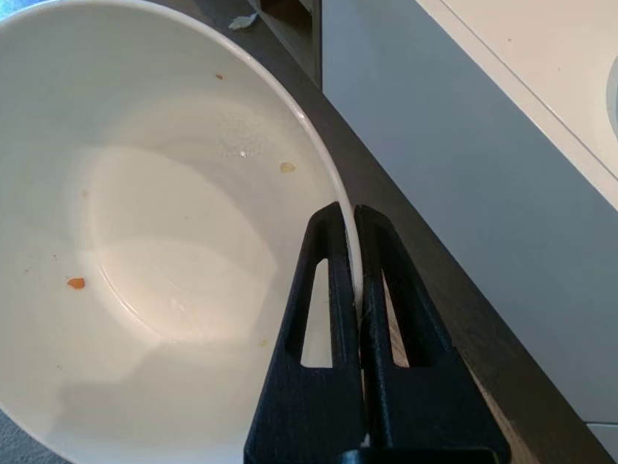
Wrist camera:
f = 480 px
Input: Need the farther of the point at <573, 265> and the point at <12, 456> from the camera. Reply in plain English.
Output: the point at <12, 456>
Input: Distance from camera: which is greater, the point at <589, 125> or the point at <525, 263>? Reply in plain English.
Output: My answer is the point at <525, 263>.
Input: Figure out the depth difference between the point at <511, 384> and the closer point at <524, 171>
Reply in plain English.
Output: That's about 268 millimetres.
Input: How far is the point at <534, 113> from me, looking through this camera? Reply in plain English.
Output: About 389 millimetres from the camera.
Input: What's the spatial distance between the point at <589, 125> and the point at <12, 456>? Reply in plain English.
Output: roughly 817 millimetres
